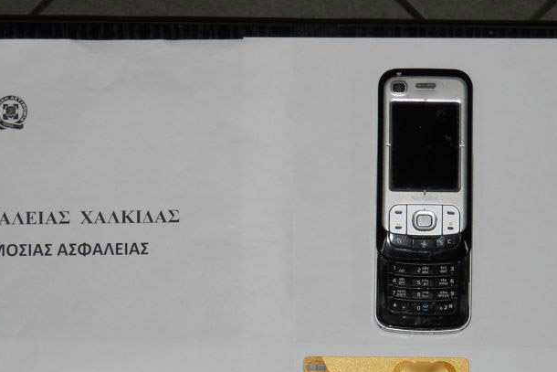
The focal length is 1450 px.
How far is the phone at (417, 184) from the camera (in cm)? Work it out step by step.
Edges: (424, 71), (422, 332)
Physical size parallel to the image plane ≈ 13.4 cm
Apparent size = √((424 - 422)² + (332 - 71)²) = 261 px
Distance = focal length × physical size / apparent size = 1450 × 13.4 / 261 = 74.4 cm
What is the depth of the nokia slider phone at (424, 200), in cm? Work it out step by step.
Edges: (424, 71), (422, 332)
Physical size parallel to the image plane ≈ 13.4 cm
Apparent size = √((424 - 422)² + (332 - 71)²) = 261 px
Distance = focal length × physical size / apparent size = 1450 × 13.4 / 261 = 74.4 cm
